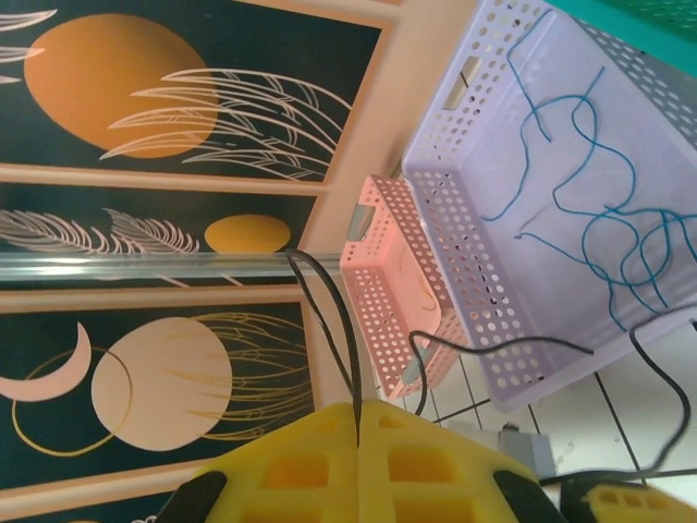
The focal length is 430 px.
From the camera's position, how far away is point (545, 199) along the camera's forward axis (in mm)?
440

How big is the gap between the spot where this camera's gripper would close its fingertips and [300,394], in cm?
83.9

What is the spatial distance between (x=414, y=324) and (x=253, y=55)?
45.8 cm

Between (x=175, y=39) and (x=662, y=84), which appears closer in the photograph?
(x=662, y=84)

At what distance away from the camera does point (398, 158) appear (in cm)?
77.5

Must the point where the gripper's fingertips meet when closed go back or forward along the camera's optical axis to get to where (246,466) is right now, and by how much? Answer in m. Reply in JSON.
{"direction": "back", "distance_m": 0.027}

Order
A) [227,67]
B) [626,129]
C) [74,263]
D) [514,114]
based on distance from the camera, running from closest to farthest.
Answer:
[626,129] < [514,114] < [227,67] < [74,263]

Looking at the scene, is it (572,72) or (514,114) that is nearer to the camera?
(572,72)

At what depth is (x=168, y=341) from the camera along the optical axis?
0.867 meters

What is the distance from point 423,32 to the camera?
22.02 inches

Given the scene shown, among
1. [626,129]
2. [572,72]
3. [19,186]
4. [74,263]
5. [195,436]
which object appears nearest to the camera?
[626,129]

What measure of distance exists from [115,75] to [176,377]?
21.68 inches

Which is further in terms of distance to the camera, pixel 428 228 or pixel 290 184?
pixel 290 184

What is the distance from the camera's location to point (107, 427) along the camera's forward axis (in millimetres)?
763

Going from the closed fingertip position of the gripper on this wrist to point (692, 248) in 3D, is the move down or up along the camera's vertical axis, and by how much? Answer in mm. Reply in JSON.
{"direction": "up", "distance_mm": 47}

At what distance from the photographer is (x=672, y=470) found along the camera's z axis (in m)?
0.329

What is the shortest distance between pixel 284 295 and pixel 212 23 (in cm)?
60.4

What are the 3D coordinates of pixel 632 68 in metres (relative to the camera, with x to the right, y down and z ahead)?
(0.217, -0.151, 0.325)

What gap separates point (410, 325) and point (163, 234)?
518 millimetres

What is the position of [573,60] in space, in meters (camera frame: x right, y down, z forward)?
(0.213, -0.195, 0.403)

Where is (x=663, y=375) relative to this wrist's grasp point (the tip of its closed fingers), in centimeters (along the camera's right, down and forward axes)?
(24.5, 5.1, 24.1)

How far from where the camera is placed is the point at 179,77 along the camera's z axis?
0.558 meters

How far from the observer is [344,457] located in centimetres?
6.8

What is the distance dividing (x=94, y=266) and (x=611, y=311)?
2.968 ft

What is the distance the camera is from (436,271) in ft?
1.748

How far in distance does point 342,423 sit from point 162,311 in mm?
903

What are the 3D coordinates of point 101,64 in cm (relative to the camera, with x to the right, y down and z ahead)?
(-30.3, -24.7, 52.3)
